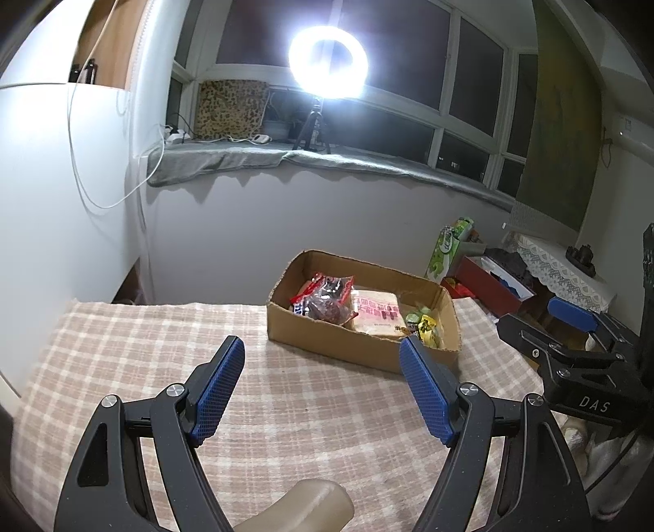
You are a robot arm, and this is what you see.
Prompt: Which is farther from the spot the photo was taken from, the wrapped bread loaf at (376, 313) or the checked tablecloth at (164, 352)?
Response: The wrapped bread loaf

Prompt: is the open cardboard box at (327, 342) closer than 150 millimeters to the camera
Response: No

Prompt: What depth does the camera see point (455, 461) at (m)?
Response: 0.045 meters

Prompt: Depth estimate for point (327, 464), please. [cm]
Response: 19.3 centimeters

